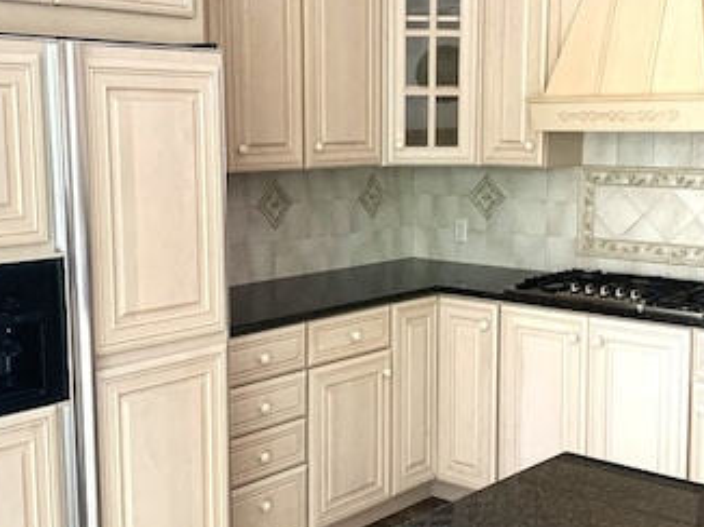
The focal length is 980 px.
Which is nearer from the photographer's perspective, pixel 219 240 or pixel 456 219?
pixel 219 240

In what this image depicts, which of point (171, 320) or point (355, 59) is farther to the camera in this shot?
point (355, 59)

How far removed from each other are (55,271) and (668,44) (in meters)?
2.22

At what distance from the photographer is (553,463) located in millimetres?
1827

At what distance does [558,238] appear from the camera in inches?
162

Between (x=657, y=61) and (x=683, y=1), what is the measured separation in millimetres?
228

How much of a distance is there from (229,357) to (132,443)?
531 mm

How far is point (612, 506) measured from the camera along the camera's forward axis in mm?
1601

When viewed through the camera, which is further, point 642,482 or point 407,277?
point 407,277

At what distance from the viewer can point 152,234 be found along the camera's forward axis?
2626mm

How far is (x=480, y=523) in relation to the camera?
1.55 metres

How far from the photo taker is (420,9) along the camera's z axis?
386cm

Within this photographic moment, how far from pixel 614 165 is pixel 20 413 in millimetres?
2542

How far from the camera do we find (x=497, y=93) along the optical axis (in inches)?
152

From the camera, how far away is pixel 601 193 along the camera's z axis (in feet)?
13.1

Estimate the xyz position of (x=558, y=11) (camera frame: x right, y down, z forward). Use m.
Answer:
(0.79, -0.96, 3.68)

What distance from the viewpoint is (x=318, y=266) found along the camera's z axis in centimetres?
413

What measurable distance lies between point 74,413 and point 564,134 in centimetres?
226

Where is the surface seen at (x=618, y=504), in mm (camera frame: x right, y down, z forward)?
(442, 398, 1610)

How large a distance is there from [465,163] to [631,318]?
971 mm

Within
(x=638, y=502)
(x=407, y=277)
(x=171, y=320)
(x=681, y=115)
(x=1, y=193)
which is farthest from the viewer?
(x=407, y=277)

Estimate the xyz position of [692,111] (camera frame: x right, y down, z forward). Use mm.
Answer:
(1154, -517, 3270)

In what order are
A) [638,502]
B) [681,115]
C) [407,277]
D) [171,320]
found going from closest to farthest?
1. [638,502]
2. [171,320]
3. [681,115]
4. [407,277]
